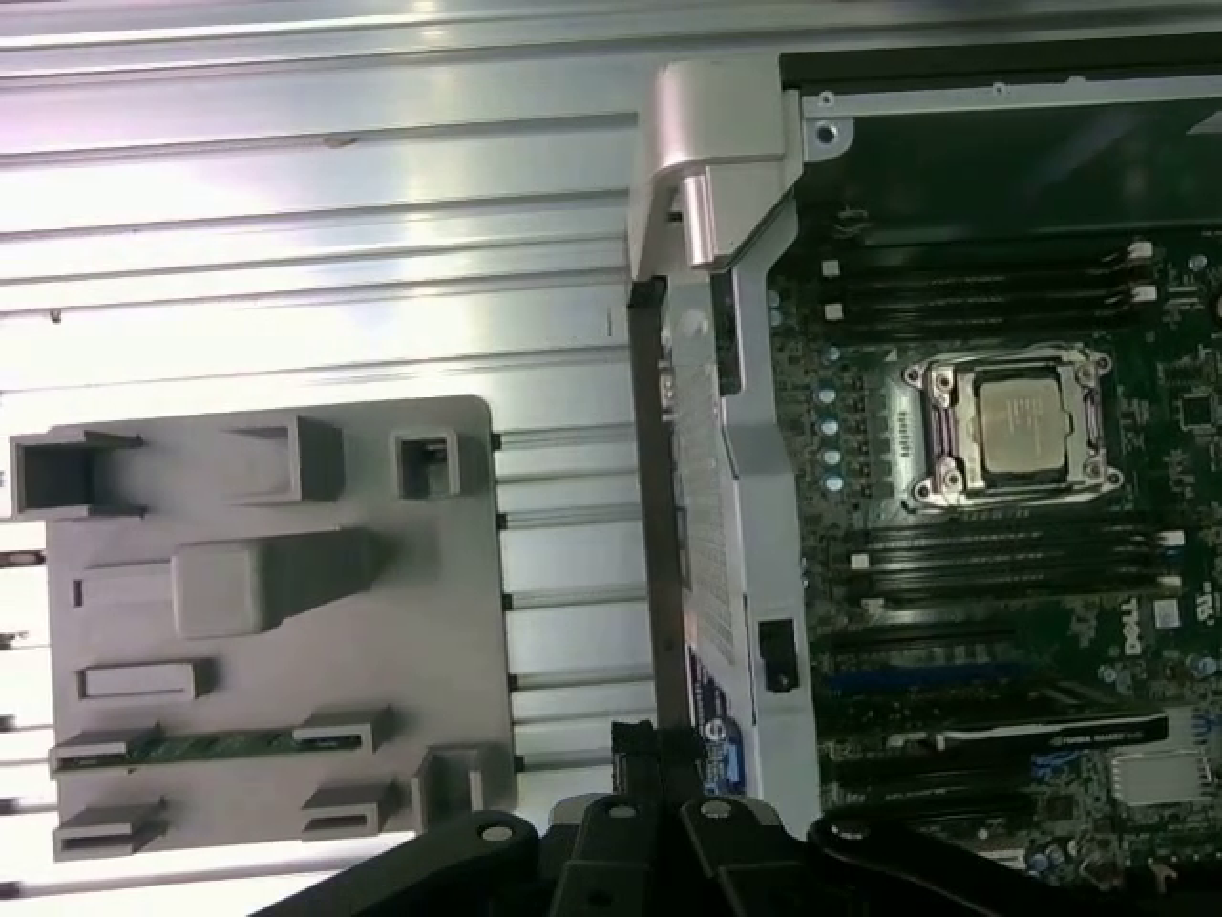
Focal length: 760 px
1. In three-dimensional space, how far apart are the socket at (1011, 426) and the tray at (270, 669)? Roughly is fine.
about 0.37 meters
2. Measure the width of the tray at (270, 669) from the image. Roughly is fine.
about 0.22 meters
